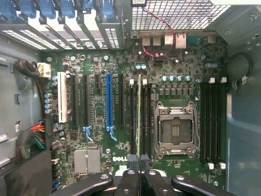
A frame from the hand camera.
**Question:** What's the as-the-crow-flies distance from the spot at (139,50) to the green motherboard at (98,118)?
A) 5.5 inches B) 8.0 inches
**Answer:** A

**Question:** At what distance from the camera does the square silver processor socket at (176,130) appear?
A) 6.1 inches B) 3.3 inches C) 11.2 inches
**Answer:** C

**Question:** From the camera's point of view, which is nearer: the green motherboard at (98,118) or the spot at (18,66)?
A) the spot at (18,66) B) the green motherboard at (98,118)
**Answer:** A

